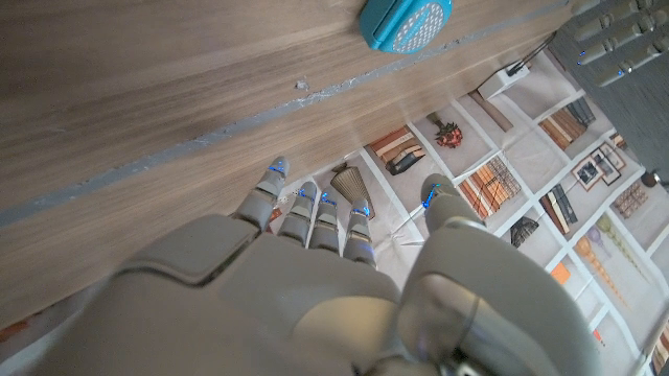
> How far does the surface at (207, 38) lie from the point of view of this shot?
5.1in
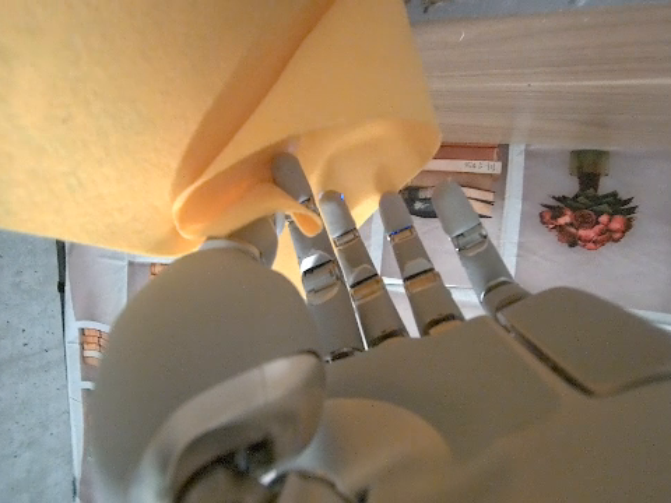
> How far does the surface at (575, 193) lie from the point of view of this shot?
14.3in
